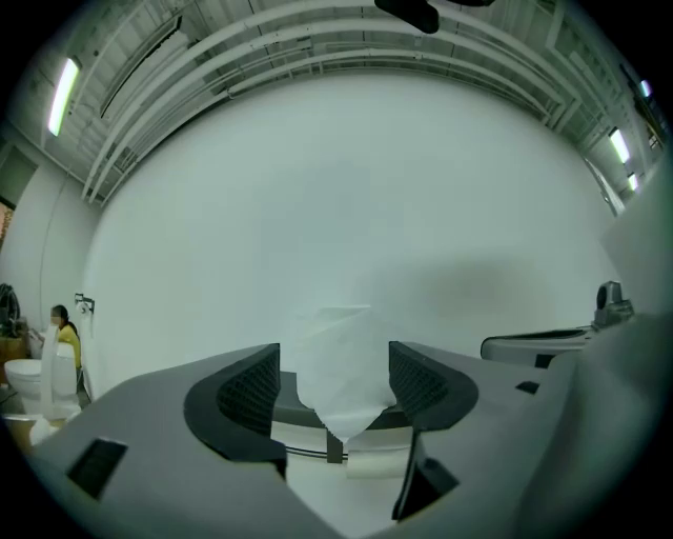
* **the spot at (379, 264) depth value:** 25.3 cm.
* **measured depth of the spot at (212, 354):** 23.9 cm.
* **the spot at (223, 344) compared to the spot at (249, 145), nearer:** The spot at (223, 344).
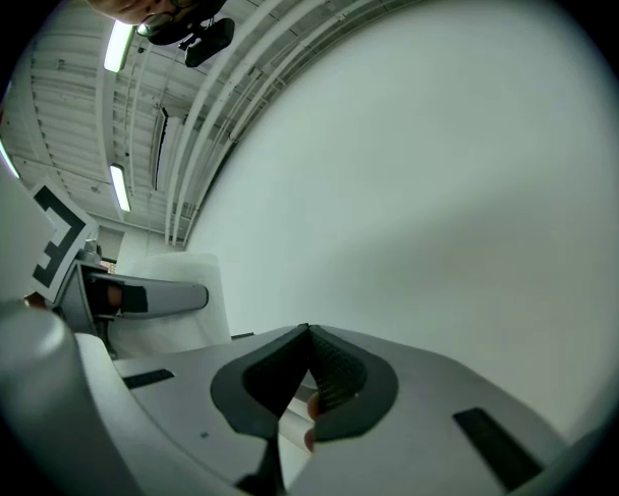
* **the spot at (229, 244) depth value:** 65.1 cm.
* **measured depth of the spot at (207, 131):** 108.2 cm.
* **the spot at (186, 314) compared to the spot at (406, 135), nearer:** The spot at (186, 314).
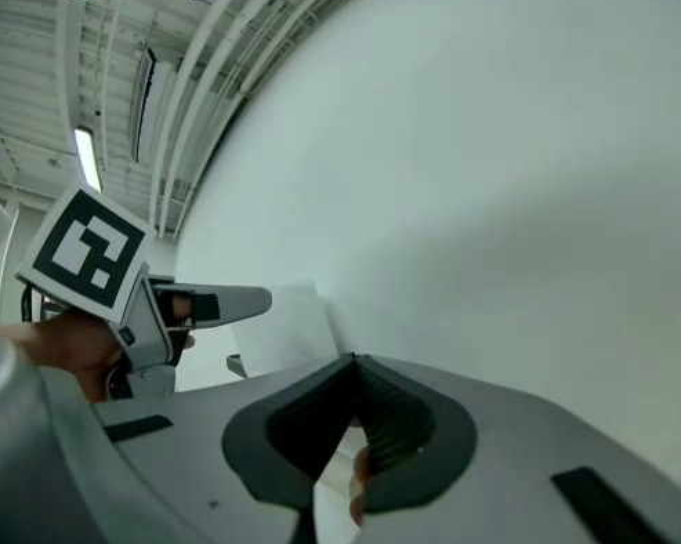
* **the spot at (163, 250) depth value:** 338.8 cm.
* **measured depth of the spot at (481, 341):** 17.1 cm.
* **the spot at (444, 62) compared to the spot at (497, 156), nearer:** The spot at (497, 156).
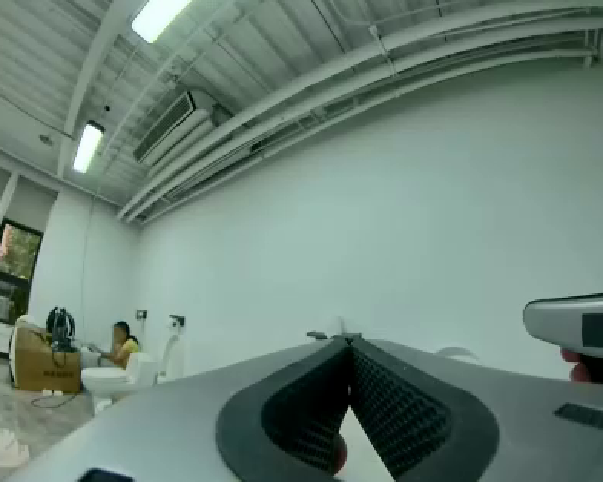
* **the spot at (309, 246) depth value:** 163.9 cm.
* **measured depth of the spot at (266, 77):** 178.4 cm.
* **the spot at (283, 157) compared to the spot at (313, 91), nearer:** The spot at (313, 91).
